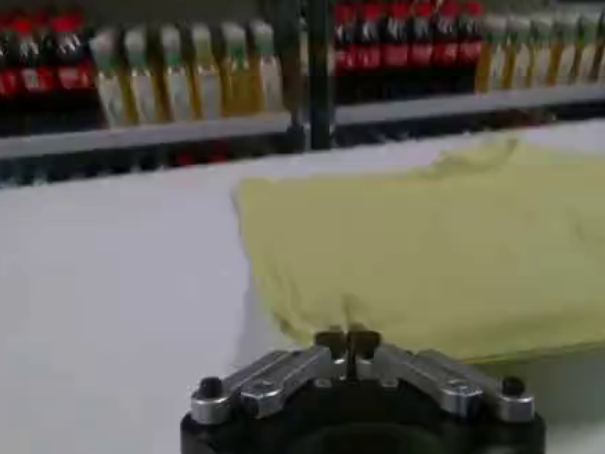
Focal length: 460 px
Query: Estimate the camera's range to the surface at (220, 3).
Result: 127.6 cm
Query: Is the surface at (475, 101) less than 60 cm from the camera?
Result: no
Query: How far from the camera would you say the surface at (276, 78) is?
Result: 111.8 cm
Query: camera to the surface at (137, 338) distance pls
Result: 32.4 cm
Query: Work out how far the surface at (20, 349) is from the camera's viewpoint.
Result: 31.7 cm
